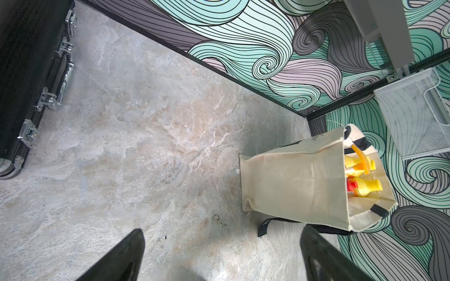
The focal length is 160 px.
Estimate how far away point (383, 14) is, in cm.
28.4
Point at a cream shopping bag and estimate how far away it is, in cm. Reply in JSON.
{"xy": [292, 190], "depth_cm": 32.9}
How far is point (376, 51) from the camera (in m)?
0.558
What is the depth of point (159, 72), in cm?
39.8
